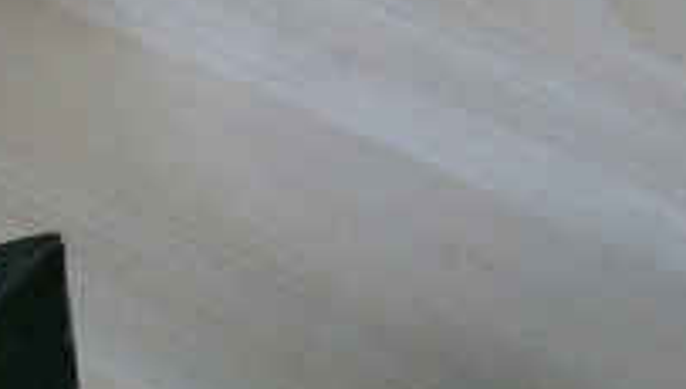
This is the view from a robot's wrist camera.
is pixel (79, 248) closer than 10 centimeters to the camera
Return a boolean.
False
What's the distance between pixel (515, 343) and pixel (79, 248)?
~11.0 centimeters
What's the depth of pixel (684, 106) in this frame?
~18.0 centimeters
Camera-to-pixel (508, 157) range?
~18.1 centimeters
